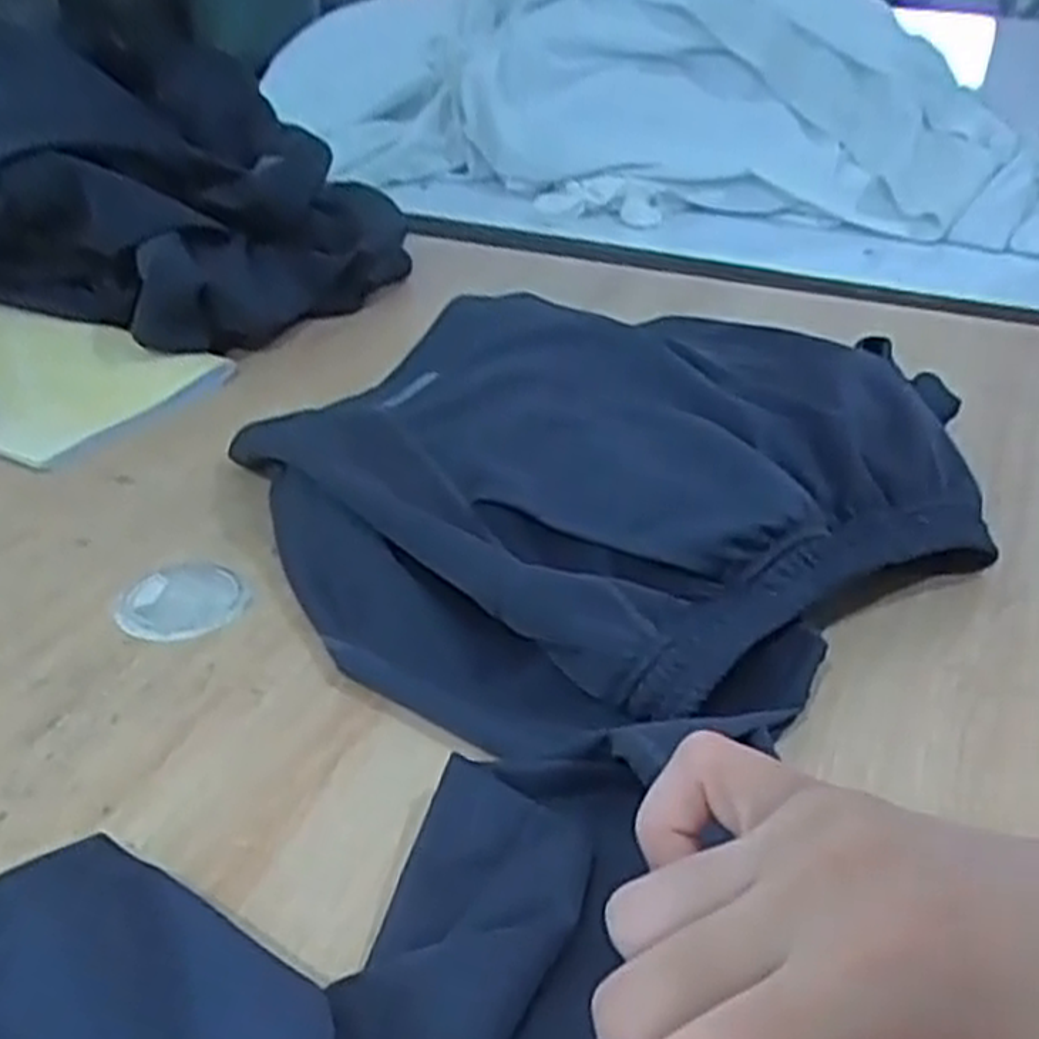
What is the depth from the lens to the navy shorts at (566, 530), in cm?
64.9
